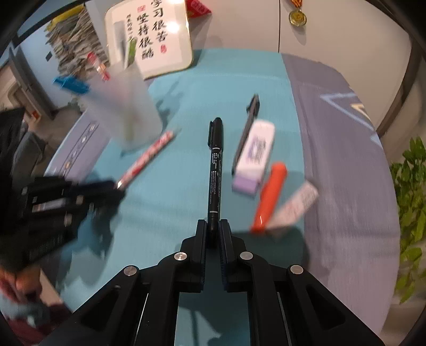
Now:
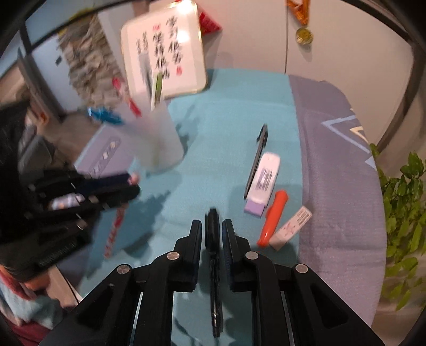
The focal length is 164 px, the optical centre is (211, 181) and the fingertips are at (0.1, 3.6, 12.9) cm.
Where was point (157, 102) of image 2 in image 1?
[130, 65]
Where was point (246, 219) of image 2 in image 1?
[236, 200]
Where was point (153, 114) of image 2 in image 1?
[124, 78]
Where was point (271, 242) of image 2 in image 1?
[269, 227]
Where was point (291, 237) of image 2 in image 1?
[295, 221]
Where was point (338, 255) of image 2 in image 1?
[351, 243]
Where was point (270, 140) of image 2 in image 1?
[262, 110]
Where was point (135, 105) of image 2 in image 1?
[108, 74]
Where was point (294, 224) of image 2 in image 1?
[297, 205]
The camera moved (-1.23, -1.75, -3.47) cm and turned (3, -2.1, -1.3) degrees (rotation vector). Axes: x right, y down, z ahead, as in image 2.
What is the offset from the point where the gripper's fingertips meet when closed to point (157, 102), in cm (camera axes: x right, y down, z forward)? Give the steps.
Same point in image 1: (130, 65)
Lens distortion: too large to triangulate
Depth: about 16.4 cm
Right of the camera: about -6.2 cm
Down from the camera: about -9.0 cm
From the fingertips = (right, down, depth) - fingertips = (-6.2, -9.0, 16.4) - (0.1, 3.6, 12.9) = (-6.3, -12.6, 3.5) cm
Is that point where the fingertips would close? no
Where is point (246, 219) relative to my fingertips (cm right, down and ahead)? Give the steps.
Same point in image 1: (236, 200)
Lens distortion: small
With the camera's turn undone = (236, 200) rotated by (-3, 2.1, 1.3) degrees = (242, 210)
Shift in y = 210 - 219 = -9 px, too small to triangulate
Depth: about 17.0 cm
Right of the camera: about 3.8 cm
Down from the camera: about 4.1 cm
From the fingertips = (right, down, depth) - fingertips = (3.8, 4.1, 17.0) - (0.1, 3.6, 12.9) = (3.7, 0.5, 4.1) cm
Is that point where the fingertips would close? no
